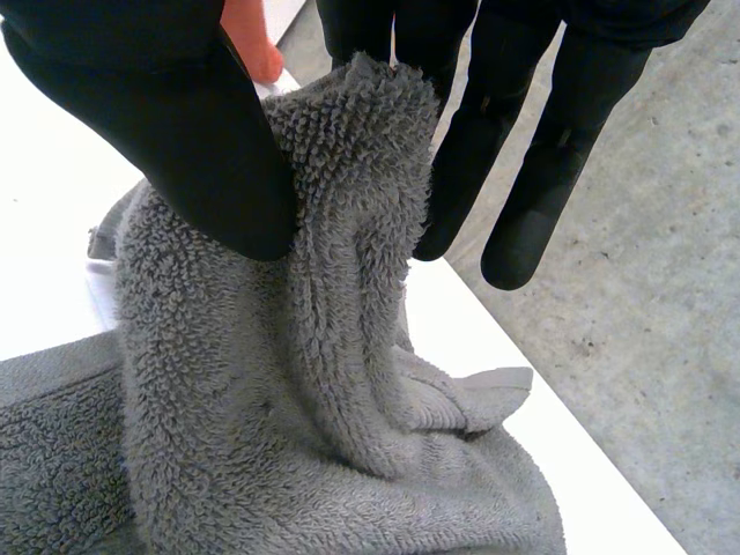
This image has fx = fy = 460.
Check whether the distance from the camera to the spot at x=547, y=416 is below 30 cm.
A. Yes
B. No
B.

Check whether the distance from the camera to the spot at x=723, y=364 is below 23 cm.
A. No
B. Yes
A.

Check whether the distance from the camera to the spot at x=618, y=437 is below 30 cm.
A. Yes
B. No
B.

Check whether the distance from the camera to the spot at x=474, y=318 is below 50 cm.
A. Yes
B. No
B.

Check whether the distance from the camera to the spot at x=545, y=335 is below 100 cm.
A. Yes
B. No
A.

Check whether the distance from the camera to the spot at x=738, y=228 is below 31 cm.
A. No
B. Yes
A.

